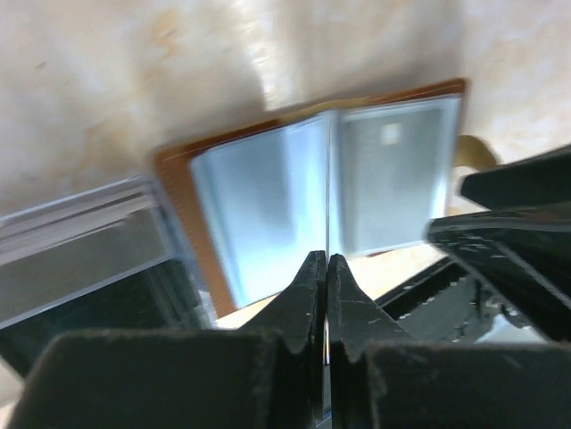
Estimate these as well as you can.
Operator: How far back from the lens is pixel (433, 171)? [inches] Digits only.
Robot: 8.1
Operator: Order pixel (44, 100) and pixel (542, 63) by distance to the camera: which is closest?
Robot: pixel (44, 100)
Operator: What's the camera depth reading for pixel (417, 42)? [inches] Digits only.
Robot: 7.5
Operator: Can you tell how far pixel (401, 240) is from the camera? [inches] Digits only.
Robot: 9.1
